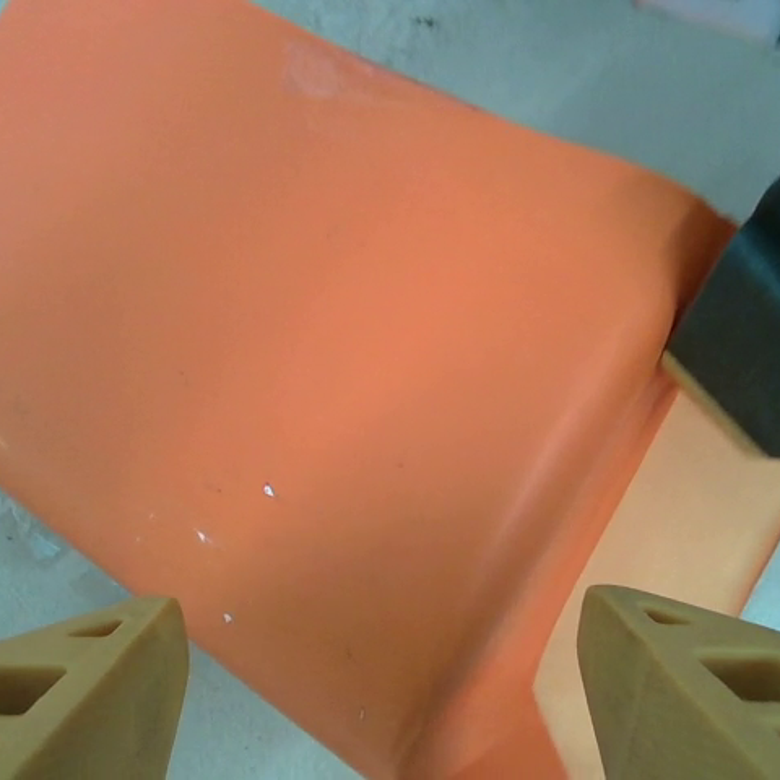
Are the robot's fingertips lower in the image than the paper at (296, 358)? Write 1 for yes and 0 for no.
1
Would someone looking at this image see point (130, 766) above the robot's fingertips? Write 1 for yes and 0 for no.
0
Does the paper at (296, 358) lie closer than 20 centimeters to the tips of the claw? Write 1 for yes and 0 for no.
1
